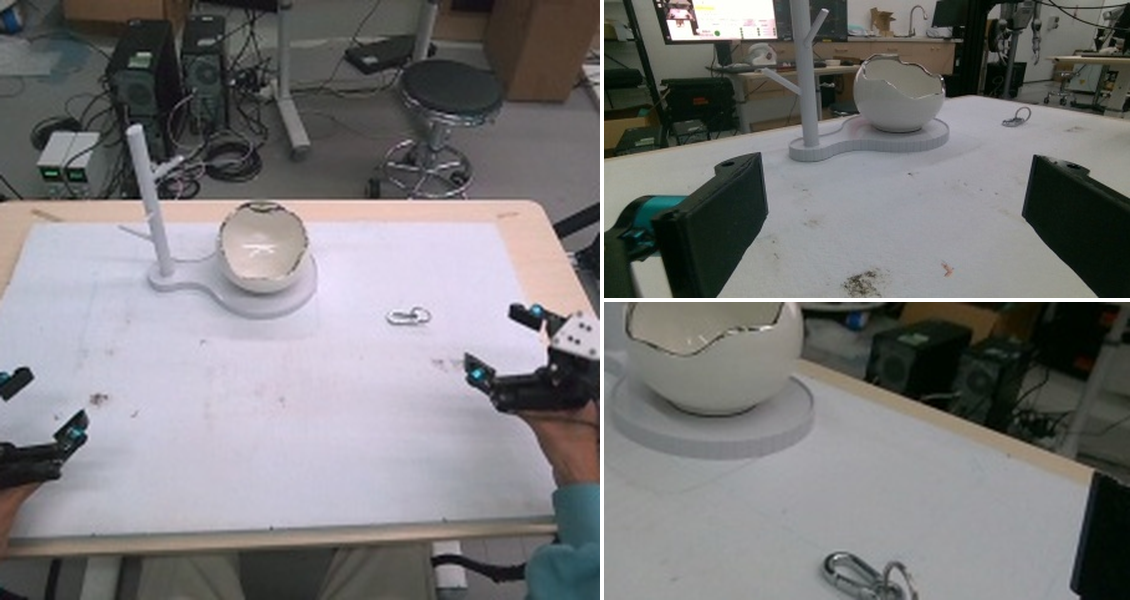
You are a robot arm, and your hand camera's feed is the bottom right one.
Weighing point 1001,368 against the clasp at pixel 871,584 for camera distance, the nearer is the clasp at pixel 871,584.
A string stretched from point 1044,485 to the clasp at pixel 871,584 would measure 188 millimetres.
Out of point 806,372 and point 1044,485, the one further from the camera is point 806,372.
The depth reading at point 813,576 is 276 millimetres.
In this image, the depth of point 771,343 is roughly 355 millimetres.
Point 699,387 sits 350 millimetres from the camera.
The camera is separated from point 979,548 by 326 millimetres.
